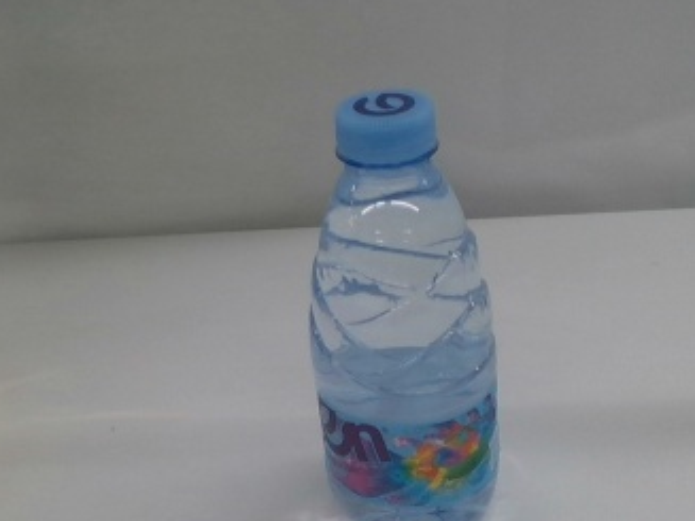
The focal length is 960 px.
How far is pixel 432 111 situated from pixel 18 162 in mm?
374

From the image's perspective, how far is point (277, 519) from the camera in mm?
377

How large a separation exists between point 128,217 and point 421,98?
0.354m

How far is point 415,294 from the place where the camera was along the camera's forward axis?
0.304 meters

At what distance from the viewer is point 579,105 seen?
57.8 cm

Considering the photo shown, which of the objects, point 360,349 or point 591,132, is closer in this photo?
point 360,349

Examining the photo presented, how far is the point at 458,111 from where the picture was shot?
57.7cm

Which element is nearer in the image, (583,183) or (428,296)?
(428,296)

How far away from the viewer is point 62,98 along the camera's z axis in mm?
563

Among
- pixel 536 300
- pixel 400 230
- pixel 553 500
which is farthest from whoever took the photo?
pixel 536 300

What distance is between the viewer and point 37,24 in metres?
0.539

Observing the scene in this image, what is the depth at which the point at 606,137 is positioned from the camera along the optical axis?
59.0 cm

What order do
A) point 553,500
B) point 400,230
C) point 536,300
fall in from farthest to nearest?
point 536,300
point 553,500
point 400,230

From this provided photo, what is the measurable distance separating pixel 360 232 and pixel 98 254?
1.071 feet

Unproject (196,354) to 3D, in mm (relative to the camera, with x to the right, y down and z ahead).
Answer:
(-76, 47, 485)

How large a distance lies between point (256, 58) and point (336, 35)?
49 millimetres

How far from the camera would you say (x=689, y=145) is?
59.5 cm

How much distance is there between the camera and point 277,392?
45.0cm

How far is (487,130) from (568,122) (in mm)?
48

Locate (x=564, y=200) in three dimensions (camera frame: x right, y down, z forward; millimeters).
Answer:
(136, -38, 610)

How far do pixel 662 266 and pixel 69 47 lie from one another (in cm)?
35.4

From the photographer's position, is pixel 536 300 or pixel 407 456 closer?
pixel 407 456

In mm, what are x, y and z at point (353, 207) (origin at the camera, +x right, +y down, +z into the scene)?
(2, -17, 301)
